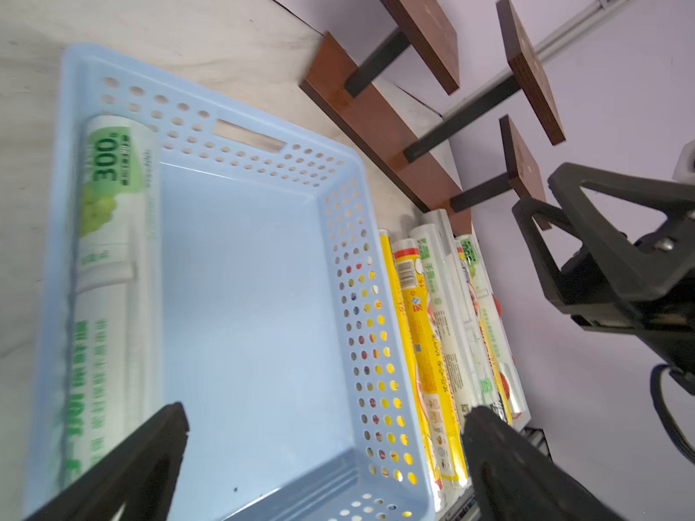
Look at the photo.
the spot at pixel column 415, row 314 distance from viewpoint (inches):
16.6
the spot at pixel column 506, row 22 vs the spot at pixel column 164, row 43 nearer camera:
spot at pixel column 164, row 43
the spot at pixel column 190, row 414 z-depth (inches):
8.7
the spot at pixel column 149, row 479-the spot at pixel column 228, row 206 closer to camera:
spot at pixel column 149, row 479
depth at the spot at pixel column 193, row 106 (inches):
8.5
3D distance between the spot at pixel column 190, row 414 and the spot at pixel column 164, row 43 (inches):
13.5
